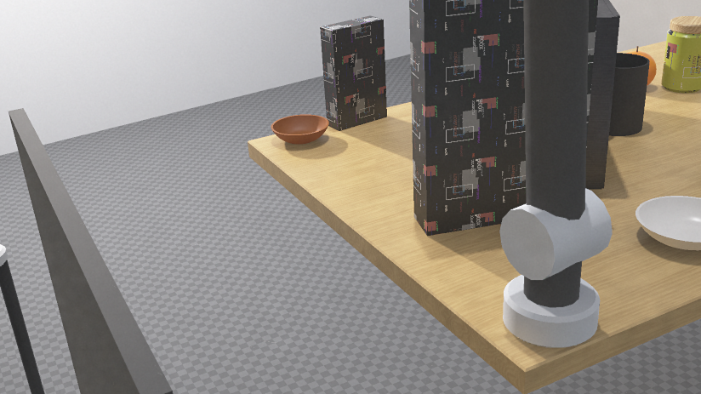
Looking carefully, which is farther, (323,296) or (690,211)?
(323,296)

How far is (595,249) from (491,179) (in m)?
0.228

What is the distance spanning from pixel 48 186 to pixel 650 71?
973mm

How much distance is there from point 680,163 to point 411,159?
1.194 feet

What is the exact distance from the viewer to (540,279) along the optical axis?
2.358ft

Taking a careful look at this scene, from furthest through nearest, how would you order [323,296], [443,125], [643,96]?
1. [323,296]
2. [643,96]
3. [443,125]

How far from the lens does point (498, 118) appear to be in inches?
35.74

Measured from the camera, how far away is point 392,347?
206.6 cm

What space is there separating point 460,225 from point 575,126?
29.9 centimetres

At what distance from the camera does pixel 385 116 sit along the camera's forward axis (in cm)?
131.8

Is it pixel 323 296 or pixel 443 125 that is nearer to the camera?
pixel 443 125

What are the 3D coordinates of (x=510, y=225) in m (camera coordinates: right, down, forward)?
(0.145, 0.025, 0.731)

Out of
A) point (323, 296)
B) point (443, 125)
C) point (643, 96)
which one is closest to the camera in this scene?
point (443, 125)

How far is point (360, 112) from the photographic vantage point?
1286 mm

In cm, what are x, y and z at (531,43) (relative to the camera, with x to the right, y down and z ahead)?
(14.8, -12.5, 66.1)

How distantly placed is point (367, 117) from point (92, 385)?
0.593 m

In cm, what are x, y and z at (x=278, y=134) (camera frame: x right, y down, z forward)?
(-10.9, -9.5, 121.5)

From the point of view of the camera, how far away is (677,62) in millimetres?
1324

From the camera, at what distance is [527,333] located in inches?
29.39

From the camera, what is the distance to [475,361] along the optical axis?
1998mm

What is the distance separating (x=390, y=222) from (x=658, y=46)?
885mm

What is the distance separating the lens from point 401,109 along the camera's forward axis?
1.351 meters
